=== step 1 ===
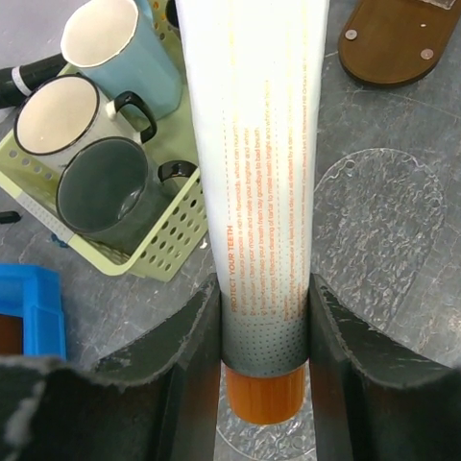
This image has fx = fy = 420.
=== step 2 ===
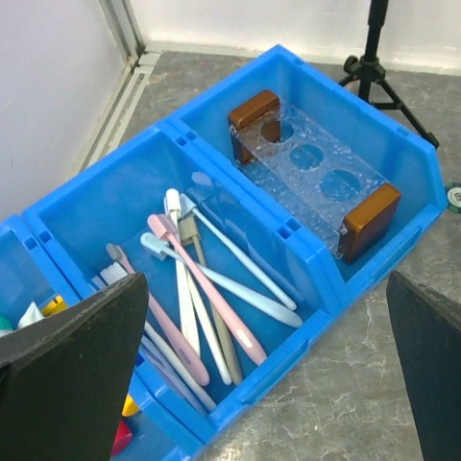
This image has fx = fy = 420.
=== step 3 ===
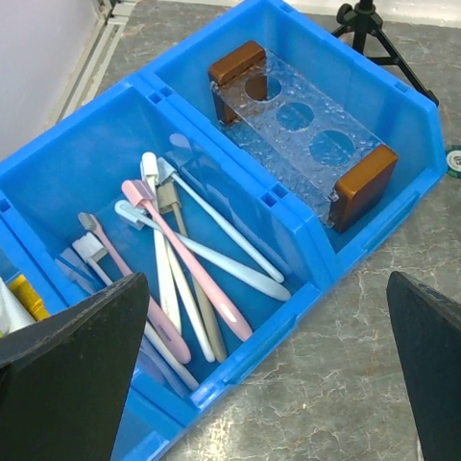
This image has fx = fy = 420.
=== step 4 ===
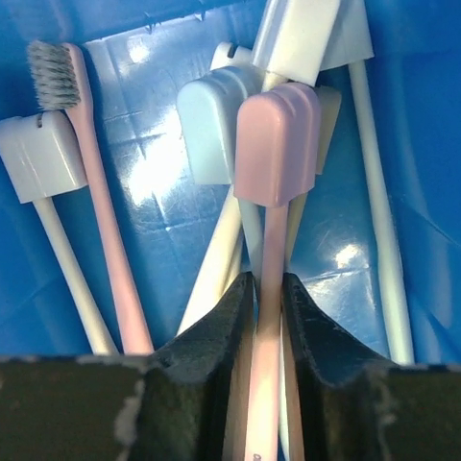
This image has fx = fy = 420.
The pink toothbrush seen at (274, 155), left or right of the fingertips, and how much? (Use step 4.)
Just about 0.2 centimeters right.
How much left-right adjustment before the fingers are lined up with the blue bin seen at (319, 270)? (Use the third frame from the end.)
My estimate is 3.9 centimeters right.
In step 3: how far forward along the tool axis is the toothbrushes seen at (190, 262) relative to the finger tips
13.4 centimeters along the approach axis.
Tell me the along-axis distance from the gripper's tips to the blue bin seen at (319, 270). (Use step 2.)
About 10.2 centimeters along the axis.
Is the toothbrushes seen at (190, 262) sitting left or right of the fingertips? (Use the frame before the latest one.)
Pretty sure it's left.
